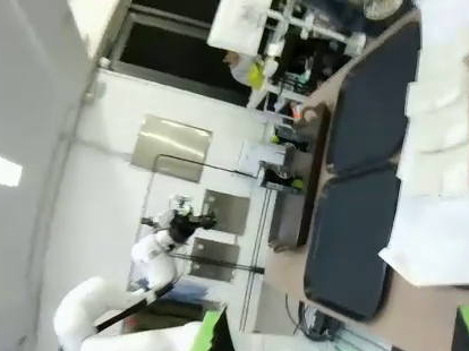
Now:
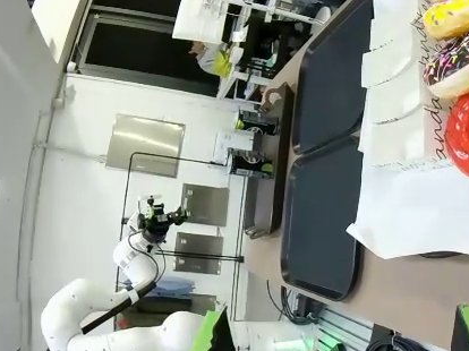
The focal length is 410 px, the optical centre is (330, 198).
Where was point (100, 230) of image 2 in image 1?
[118, 227]
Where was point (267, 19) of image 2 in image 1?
[304, 36]
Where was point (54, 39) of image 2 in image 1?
[90, 33]
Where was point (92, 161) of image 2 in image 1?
[117, 158]
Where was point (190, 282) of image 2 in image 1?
[203, 288]
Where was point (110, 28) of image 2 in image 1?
[146, 29]
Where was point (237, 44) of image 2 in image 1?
[272, 58]
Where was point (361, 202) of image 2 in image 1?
[396, 227]
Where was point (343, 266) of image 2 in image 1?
[370, 289]
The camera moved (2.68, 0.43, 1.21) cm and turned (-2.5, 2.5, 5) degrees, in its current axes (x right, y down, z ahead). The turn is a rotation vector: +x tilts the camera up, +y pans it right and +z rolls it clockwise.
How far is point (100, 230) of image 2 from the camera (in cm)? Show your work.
Match in image 1: (118, 227)
Lens distortion: too large to triangulate
Depth ≈ 322.4 cm
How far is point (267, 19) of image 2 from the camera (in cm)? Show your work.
Match in image 1: (304, 36)
Lens distortion: too large to triangulate
Depth ≈ 252.5 cm
